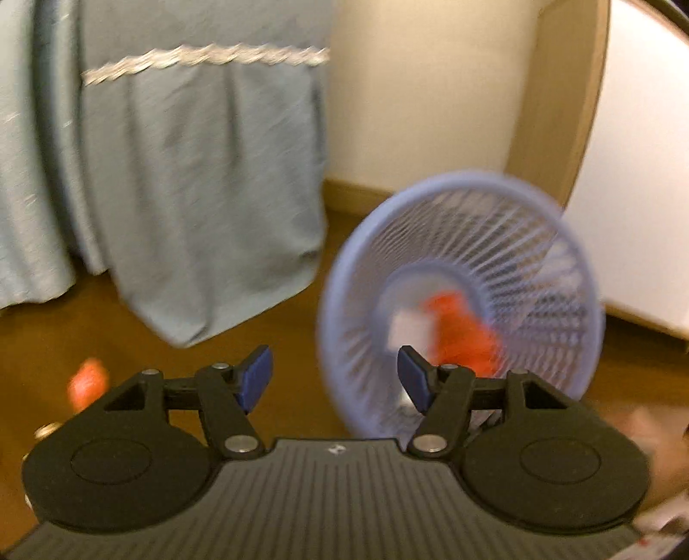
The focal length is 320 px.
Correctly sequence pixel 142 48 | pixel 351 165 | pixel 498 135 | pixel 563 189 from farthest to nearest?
pixel 351 165 → pixel 498 135 → pixel 563 189 → pixel 142 48

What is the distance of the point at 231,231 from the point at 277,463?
1.263 ft

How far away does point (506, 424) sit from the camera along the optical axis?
0.063 metres

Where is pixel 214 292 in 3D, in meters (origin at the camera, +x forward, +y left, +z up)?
(0.421, 0.175, -0.019)

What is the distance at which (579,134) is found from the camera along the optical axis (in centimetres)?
27.6

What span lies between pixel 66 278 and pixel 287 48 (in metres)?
0.500

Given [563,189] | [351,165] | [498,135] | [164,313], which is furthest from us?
[351,165]

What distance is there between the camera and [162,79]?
24.5 cm

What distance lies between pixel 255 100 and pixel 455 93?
42.2 centimetres

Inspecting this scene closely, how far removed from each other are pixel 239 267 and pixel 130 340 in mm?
202

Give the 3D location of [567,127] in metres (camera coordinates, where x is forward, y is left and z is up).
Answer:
(0.299, -0.284, 0.190)

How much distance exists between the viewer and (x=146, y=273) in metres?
0.392

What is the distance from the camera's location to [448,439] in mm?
62

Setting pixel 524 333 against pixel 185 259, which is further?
pixel 185 259

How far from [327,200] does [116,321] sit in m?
0.538

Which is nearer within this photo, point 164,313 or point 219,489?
point 219,489

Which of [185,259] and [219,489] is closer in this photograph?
[219,489]

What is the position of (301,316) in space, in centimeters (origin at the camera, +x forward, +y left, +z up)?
(48.1, 6.0, -5.6)

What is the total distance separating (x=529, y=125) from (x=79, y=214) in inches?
29.61

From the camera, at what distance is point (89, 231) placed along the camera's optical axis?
40.5cm

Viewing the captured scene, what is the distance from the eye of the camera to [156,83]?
24.3cm

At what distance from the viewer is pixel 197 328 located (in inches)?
16.14

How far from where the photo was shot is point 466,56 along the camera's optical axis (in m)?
0.480
